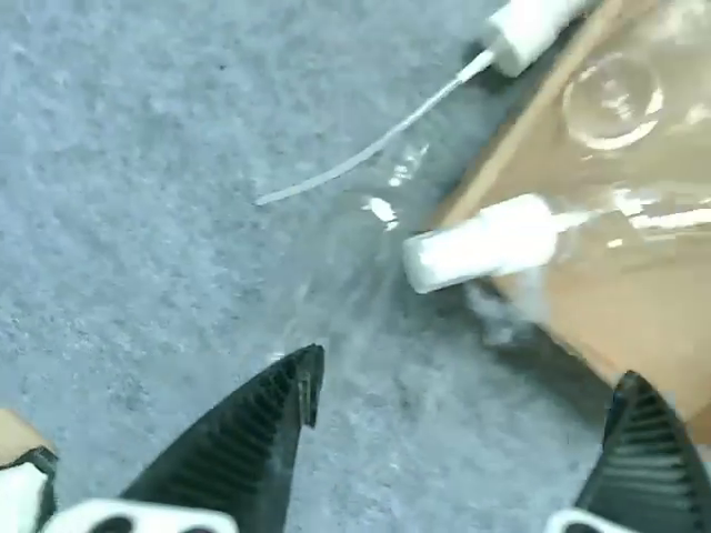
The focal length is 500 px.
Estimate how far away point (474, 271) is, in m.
0.151
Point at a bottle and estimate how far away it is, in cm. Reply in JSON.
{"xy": [593, 230], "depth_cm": 20.0}
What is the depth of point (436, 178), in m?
0.199
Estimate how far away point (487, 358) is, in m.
0.208
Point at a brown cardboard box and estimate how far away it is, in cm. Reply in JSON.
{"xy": [642, 322], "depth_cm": 20.4}
